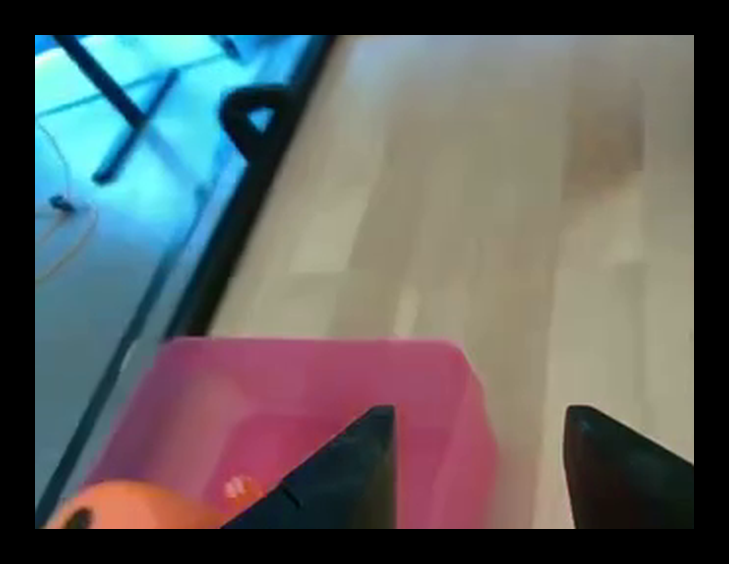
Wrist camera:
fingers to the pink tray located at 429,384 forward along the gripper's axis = 18.1 cm
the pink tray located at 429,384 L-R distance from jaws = 0.4 cm to the left
